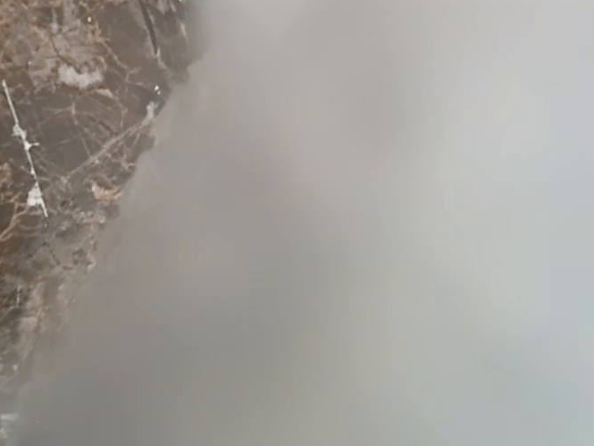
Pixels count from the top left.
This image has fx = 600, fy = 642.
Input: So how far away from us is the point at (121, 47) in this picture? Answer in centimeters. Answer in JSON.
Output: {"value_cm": 16.0}
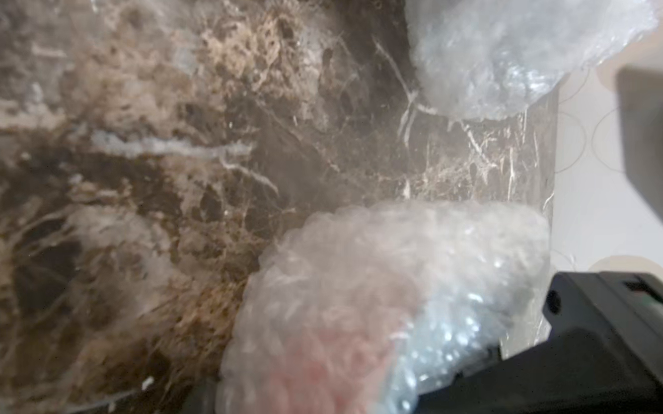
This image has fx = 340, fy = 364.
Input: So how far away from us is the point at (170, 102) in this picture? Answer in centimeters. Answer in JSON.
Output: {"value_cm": 8.3}
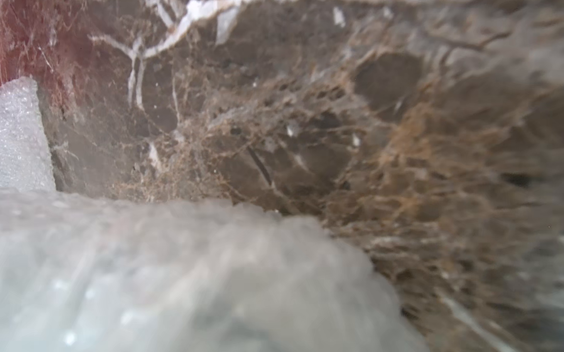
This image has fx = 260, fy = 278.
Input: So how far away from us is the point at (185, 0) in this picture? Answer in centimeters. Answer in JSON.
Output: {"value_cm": 9.9}
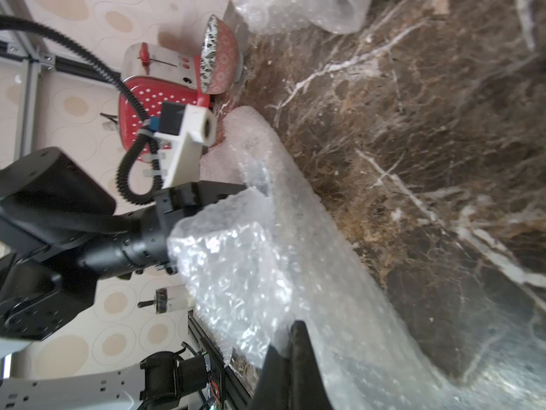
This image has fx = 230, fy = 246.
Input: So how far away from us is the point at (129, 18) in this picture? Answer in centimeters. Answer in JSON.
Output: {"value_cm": 59.8}
